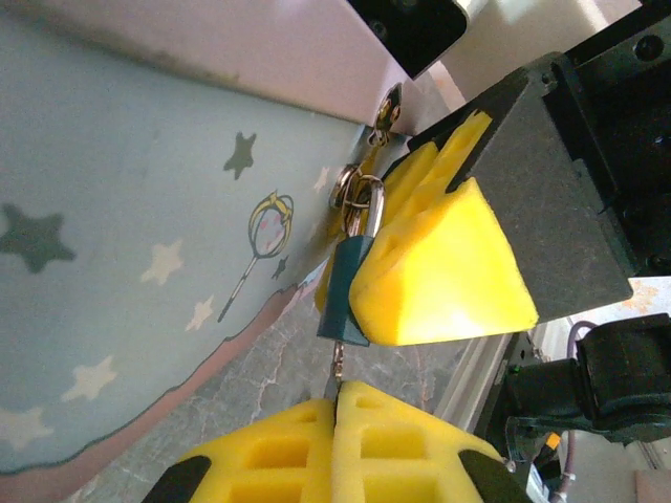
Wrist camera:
Q: I'd like the distance from the camera to the spot at (284,452).
A: About 0.070 m from the camera.
Q: Depth estimate for the spot at (397,232), please.
A: The spot at (397,232) sits about 0.088 m away.
Q: 0.04 m: is the spot at (584,168) farther than that from the camera? True or false?
A: true
Q: At what distance from the camera does the spot at (580,396) appear?
A: 0.347 m from the camera.
Q: So which is further, the spot at (603,132) or the spot at (410,129)?
A: I think the spot at (410,129).
Q: From the camera, how far is the spot at (557,300)?
A: About 0.090 m from the camera.
